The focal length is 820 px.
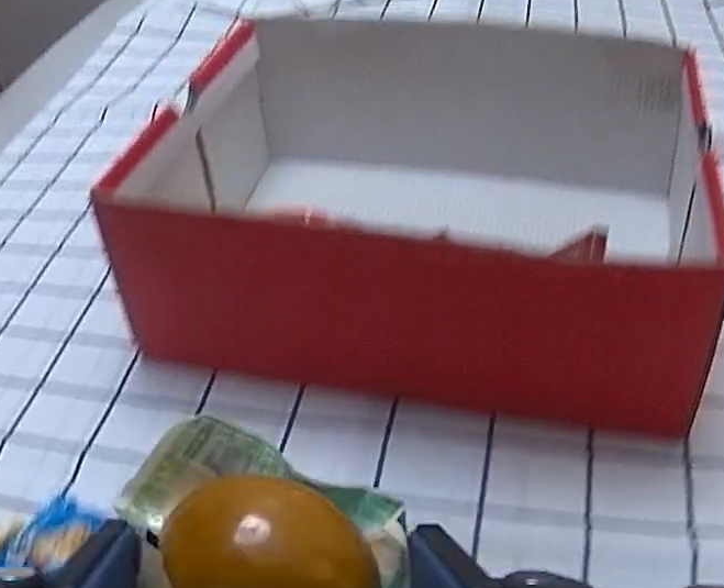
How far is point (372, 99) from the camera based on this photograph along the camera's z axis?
52.0 centimetres

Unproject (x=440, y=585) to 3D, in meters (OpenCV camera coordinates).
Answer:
(0.011, 0.040, 0.109)

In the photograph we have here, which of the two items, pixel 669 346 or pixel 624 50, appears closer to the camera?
pixel 669 346

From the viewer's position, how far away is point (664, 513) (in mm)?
333

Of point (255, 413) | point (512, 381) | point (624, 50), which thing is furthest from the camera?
point (624, 50)

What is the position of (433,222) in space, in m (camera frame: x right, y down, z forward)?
(0.044, -0.044, 0.501)

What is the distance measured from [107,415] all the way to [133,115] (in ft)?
1.080

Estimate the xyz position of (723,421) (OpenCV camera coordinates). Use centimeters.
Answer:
(17.8, 5.9, 36.9)

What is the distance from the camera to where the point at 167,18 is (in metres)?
0.774

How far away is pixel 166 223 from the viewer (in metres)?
0.348

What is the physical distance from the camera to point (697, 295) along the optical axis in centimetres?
29.9

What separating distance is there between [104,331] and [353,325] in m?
0.163

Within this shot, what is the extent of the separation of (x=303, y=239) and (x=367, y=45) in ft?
0.704

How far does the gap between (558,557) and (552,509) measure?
2.5cm

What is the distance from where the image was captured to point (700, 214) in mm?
359

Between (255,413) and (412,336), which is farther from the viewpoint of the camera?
(255,413)

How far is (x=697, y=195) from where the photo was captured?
37.4 cm

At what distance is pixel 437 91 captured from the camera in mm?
505

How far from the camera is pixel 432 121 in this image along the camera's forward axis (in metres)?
0.519

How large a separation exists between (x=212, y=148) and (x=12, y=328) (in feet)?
0.523

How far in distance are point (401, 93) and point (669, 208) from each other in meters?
0.186

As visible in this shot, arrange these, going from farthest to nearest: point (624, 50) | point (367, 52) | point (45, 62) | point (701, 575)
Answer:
point (45, 62)
point (367, 52)
point (624, 50)
point (701, 575)

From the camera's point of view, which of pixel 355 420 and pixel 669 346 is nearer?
pixel 669 346
